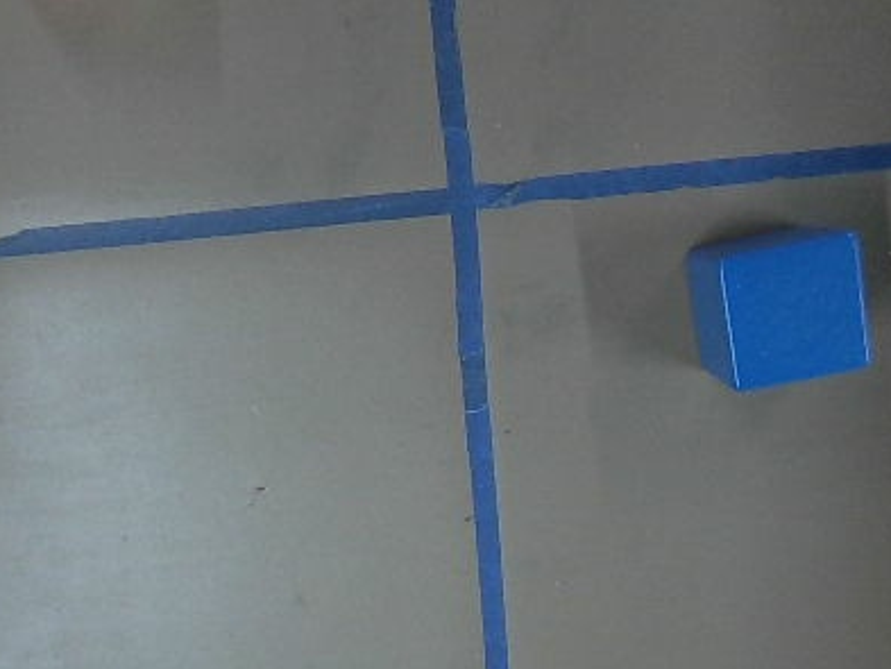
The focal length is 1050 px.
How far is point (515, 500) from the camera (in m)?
0.445
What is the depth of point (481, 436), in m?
0.438
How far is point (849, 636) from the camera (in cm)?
45.8
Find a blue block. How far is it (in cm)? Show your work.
Position in the image: (781, 316)
Opposite edges: (694, 322), (862, 294)
Apparent size = sqrt((862 - 694)^2 + (322 - 294)^2) = 170 px
Real size ≈ 6.2 cm
Distance from the camera = focal length * real size / apparent size = 1050 * 6.2 / 170 = 38.3 cm
